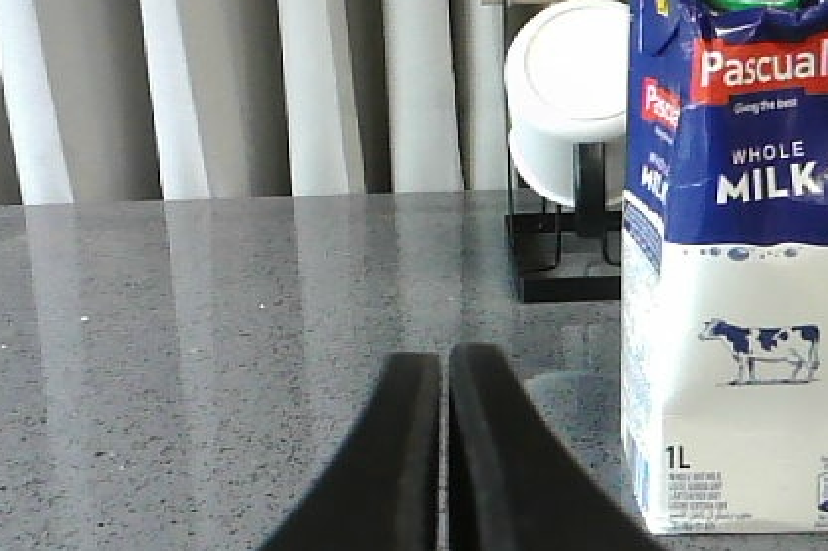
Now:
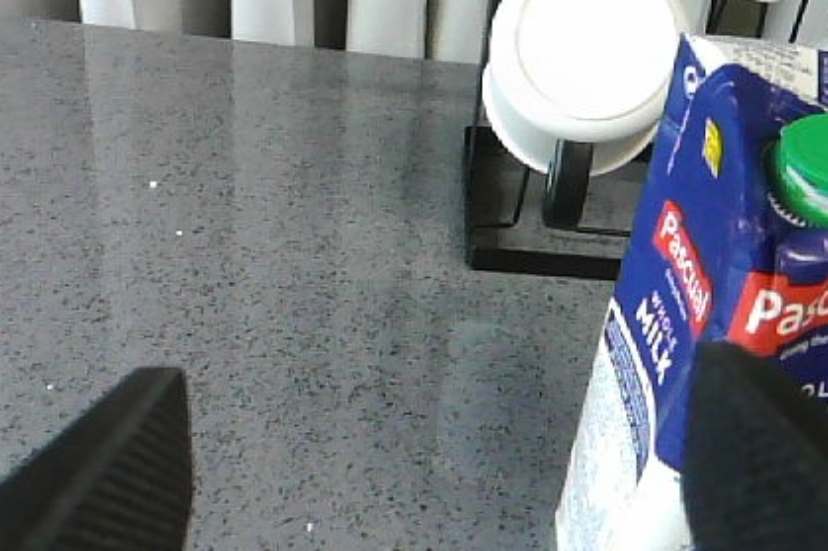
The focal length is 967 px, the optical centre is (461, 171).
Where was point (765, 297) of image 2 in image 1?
[709, 56]
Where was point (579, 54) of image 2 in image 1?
[579, 74]
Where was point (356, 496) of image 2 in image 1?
hidden
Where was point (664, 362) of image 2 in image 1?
[665, 189]
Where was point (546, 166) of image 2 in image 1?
[571, 190]
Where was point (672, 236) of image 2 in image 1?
[654, 100]
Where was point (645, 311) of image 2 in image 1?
[646, 173]
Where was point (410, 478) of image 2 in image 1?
hidden
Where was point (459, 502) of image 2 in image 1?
hidden
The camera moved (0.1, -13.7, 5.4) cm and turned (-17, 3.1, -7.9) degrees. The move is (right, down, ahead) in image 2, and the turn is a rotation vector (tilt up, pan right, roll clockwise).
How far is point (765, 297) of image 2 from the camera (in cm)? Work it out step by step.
Match in image 1: (709, 56)
Lens distortion: small
Without the rotation = (709, 56) rotated by (17, -3.1, 7.9) degrees = (706, -215)
Shift in y = -215 - 297 = -512 px
Pixels from centre = -215 - 171 = -386 px
Depth = (focal length * move down - pixels from centre * move ahead) / shift = (967 * (-13.7) - (-386) * 5.4) / (-512) = (-13247.9 - (-2084.4)) / (-512) = -11163.5 / (-512) = 21.8 cm
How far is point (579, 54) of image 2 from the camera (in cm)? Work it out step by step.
Match in image 1: (579, 74)
Lens distortion: small
Without the rotation = (579, 74) rotated by (17, -3.1, 7.9) degrees = (567, -216)
Shift in y = -216 - 54 = -270 px
Pixels from centre = -216 - 171 = -387 px
Depth = (focal length * move down - pixels from centre * move ahead) / shift = (967 * (-13.7) - (-387) * 5.4) / (-270) = (-13247.9 - (-2089.8)) / (-270) = -11158.1 / (-270) = 41.3 cm
